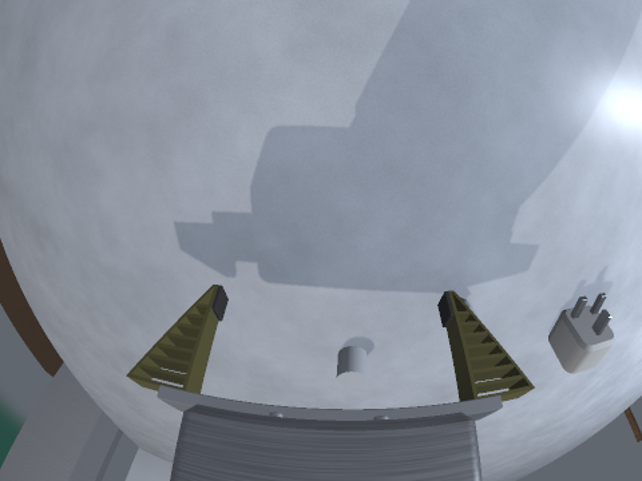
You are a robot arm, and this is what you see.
### How far does the camera sit from the charger near column 582, row 336?
a) 0.07 m
b) 0.05 m
c) 0.03 m
d) 0.12 m
d

### I'd like the distance from the camera to the point at column 353, row 253.
a) 0.13 m
b) 0.07 m
c) 0.04 m
d) 0.24 m
a

### Now determine: the point at column 82, row 166 or the point at column 134, row 8, which is farther from the camera?
a) the point at column 82, row 166
b) the point at column 134, row 8
a

### I'm checking: the point at column 254, row 152 further than 0.07 m from the camera?
a) No
b) Yes
b

